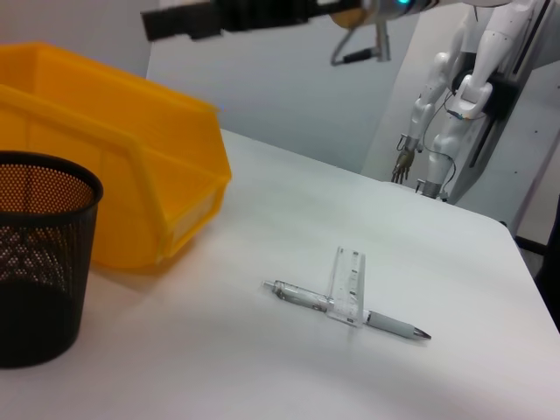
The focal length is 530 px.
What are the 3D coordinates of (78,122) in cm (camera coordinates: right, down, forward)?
(-13.6, -6.2, 37.3)

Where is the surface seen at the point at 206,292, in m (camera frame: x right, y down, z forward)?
(-0.055, 0.066, 0.437)

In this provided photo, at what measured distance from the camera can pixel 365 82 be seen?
88.8 cm

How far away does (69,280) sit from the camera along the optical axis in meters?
0.314

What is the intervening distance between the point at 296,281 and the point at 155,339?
159mm

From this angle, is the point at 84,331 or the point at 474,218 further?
the point at 474,218

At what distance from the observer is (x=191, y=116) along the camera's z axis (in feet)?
1.604

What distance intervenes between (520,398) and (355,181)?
1.365ft

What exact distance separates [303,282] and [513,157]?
1695mm

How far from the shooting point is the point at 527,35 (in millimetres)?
1817

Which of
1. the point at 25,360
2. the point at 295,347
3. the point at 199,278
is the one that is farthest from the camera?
the point at 199,278

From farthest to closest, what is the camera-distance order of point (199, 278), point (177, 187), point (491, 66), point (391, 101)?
point (391, 101) → point (491, 66) → point (177, 187) → point (199, 278)

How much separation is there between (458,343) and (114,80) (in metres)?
0.391

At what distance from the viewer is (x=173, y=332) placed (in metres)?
0.383

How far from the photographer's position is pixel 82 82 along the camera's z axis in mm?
503

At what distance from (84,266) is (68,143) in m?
0.107

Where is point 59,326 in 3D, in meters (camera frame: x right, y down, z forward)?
(-0.129, 0.069, 0.324)

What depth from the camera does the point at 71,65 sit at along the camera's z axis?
502 millimetres

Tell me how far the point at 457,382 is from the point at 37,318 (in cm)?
30.9

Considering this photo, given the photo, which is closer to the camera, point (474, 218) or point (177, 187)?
point (177, 187)

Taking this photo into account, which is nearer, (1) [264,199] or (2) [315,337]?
(2) [315,337]

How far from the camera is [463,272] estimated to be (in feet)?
1.986

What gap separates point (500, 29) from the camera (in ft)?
5.598
